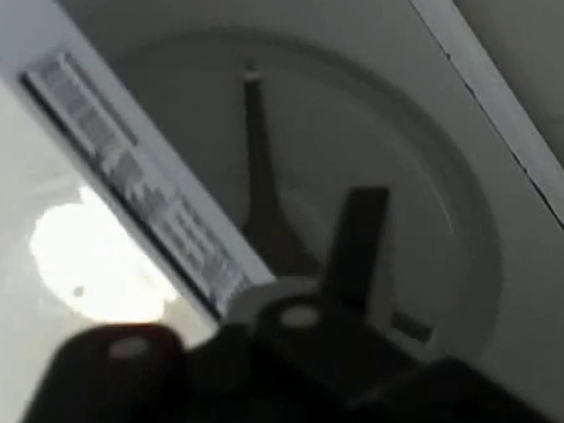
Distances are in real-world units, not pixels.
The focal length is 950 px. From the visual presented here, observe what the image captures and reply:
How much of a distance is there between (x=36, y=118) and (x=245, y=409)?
0.16 metres

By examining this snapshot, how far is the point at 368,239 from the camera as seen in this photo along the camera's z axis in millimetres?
139

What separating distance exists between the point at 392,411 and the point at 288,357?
0.02 m

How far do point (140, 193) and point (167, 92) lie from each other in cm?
29.7

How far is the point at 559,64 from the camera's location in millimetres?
521

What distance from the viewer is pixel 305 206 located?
57.3cm

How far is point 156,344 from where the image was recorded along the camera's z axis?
0.378 feet

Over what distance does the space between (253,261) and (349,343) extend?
188 millimetres

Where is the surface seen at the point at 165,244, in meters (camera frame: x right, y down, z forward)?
(-0.031, 0.009, 0.272)

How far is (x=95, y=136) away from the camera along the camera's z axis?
0.876 ft

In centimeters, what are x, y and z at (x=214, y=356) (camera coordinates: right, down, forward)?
(-0.8, 1.7, 12.1)

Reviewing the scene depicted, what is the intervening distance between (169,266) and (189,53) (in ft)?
0.95

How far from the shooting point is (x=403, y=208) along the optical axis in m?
0.55

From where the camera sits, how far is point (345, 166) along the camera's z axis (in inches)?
21.47

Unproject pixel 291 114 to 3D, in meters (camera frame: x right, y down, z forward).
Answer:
(0.006, -0.054, 0.541)

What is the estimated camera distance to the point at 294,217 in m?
0.58

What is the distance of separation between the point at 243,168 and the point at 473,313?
162 mm

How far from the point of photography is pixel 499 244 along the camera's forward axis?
534 millimetres
